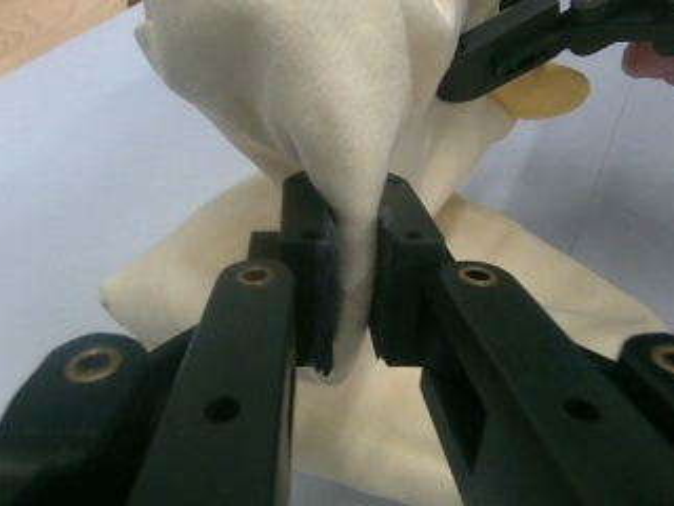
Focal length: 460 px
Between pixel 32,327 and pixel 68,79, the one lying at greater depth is pixel 68,79.
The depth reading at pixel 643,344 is 6.7 cm.
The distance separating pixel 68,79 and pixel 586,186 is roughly 29.8 cm.
